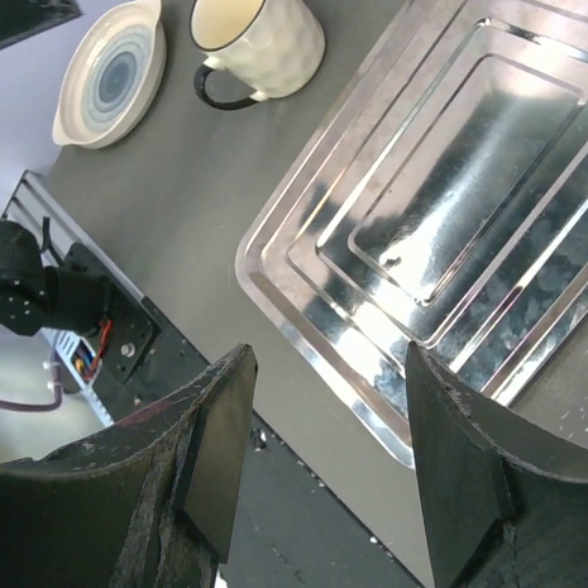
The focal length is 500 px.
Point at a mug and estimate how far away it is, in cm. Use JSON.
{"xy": [257, 30], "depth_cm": 38.4}
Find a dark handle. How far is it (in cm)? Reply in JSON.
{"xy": [218, 104], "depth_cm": 47.6}
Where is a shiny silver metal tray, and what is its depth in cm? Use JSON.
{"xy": [524, 125], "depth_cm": 33.4}
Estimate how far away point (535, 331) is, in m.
0.302
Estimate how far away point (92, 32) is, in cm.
64.0
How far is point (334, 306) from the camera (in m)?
0.383
